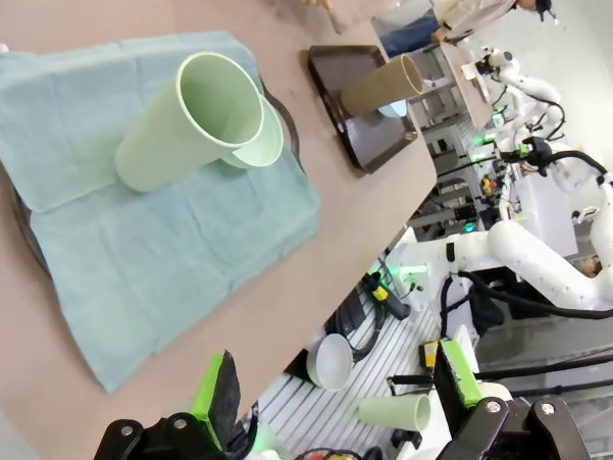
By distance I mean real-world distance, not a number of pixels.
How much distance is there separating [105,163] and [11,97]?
129 millimetres

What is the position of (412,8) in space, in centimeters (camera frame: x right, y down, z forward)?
(113.7, -238.0, 340.1)

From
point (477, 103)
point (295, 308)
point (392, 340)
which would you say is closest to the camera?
point (295, 308)

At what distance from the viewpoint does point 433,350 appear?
3.564ft

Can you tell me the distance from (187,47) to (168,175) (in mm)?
225

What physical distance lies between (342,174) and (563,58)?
16.394 feet

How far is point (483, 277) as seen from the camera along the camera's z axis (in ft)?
9.121

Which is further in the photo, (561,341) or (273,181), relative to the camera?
(561,341)

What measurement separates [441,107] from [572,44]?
2.358 meters

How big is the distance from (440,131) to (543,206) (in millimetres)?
886

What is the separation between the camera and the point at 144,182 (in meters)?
0.351

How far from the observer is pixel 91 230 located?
1.069ft

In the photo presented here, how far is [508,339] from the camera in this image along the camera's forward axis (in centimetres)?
353.2

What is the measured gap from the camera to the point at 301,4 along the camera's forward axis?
734 millimetres

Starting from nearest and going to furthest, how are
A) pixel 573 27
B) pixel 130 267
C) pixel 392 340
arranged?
pixel 130 267, pixel 392 340, pixel 573 27

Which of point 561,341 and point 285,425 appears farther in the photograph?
point 561,341

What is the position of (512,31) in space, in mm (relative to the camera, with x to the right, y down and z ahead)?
(2810, -2721, 4021)

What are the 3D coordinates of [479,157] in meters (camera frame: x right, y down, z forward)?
(1.176, -0.493, 2.311)

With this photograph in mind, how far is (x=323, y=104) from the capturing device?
706 mm

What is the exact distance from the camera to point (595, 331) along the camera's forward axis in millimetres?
2799

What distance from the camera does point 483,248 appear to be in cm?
92.8

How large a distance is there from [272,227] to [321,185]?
6.84 inches

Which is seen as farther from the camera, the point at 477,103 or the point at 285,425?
the point at 477,103
